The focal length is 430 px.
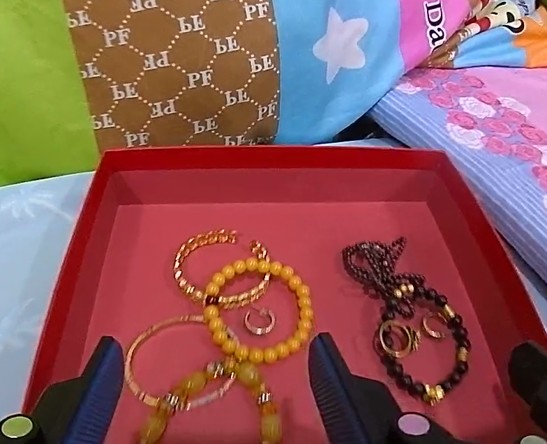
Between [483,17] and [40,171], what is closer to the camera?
[40,171]

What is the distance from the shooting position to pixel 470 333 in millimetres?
238

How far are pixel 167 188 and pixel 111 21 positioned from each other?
0.407 feet

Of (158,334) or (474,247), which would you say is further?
(474,247)

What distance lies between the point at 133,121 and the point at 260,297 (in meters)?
0.156

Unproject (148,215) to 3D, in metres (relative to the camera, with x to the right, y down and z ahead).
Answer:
(-0.087, -0.005, 0.292)

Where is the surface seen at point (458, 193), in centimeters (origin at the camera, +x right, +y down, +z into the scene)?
(12.8, -2.0, 27.5)

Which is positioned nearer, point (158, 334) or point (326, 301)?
point (158, 334)

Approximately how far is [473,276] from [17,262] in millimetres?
305

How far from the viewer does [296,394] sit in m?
0.207

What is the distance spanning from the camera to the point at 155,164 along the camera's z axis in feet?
0.922

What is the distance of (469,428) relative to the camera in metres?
0.194

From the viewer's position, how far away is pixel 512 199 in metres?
0.280

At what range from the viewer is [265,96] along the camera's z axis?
1.038 ft

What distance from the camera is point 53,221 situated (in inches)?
11.05

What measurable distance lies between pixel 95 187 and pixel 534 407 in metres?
0.249

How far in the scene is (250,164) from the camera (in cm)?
28.9

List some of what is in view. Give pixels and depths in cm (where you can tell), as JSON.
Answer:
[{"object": "shallow red box", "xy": [478, 224], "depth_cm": 25.1}, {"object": "small ring", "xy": [257, 322]}]
